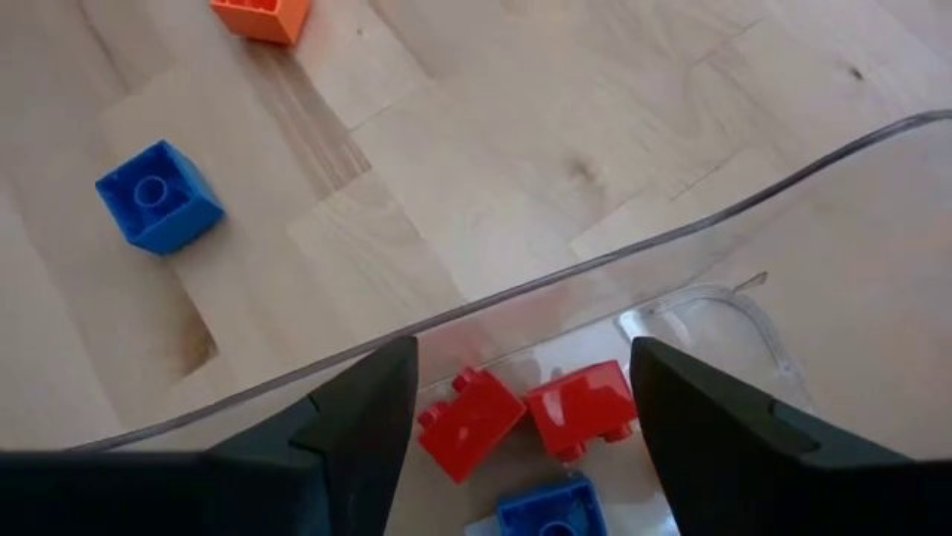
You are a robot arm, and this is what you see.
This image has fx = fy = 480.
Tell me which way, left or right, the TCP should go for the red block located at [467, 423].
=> Left
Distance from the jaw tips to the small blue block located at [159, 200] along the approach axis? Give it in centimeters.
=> 9.1 centimeters
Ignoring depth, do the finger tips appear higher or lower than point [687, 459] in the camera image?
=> Higher
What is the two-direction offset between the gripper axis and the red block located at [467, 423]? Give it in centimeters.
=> 1.4 centimeters to the left, then 4.6 centimeters down
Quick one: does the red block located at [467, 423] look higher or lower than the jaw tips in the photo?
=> Lower
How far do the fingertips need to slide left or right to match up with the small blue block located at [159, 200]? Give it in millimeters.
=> 137 millimeters to the left
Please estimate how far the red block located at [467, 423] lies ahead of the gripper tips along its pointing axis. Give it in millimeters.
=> 34 millimeters
